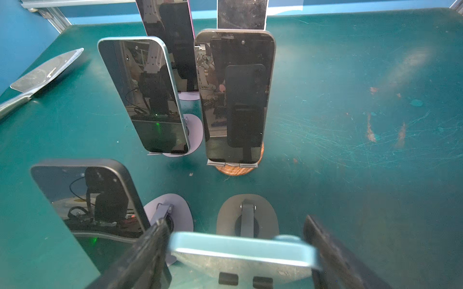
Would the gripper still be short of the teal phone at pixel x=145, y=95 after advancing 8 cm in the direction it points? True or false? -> true
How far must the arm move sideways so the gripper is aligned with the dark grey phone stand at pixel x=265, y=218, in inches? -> 1.8 in right
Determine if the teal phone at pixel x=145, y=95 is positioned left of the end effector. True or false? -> true
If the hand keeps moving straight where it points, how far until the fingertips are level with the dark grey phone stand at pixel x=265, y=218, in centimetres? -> 8.7 cm
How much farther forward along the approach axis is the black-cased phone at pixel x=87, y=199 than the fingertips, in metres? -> 0.024 m
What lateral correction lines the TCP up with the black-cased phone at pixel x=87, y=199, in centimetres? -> 10.4 cm left
